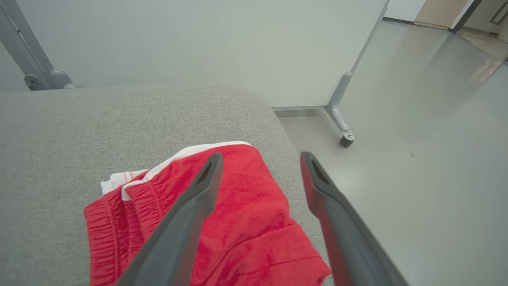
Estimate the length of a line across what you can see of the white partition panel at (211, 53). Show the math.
True size: about 95.6 cm
Edge pixels: (46, 53), (359, 53)
Size in the image = 359 - 46 = 313 px
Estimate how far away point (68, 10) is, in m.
0.429
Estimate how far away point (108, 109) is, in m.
0.268
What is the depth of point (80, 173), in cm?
19.4
